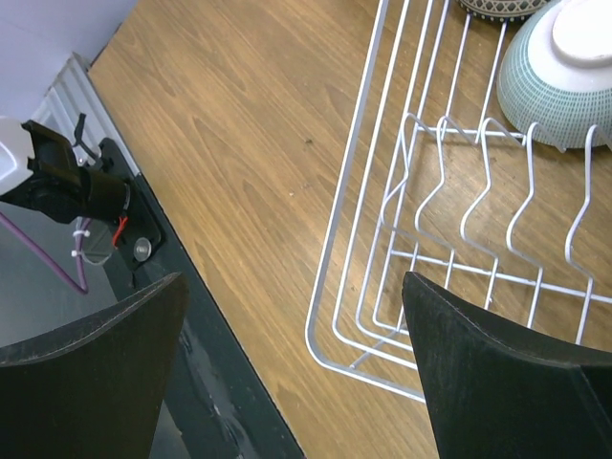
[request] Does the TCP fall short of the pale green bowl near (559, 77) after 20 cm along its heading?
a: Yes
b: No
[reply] b
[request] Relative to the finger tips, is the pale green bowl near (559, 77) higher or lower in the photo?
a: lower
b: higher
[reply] b
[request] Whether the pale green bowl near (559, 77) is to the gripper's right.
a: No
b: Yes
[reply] b
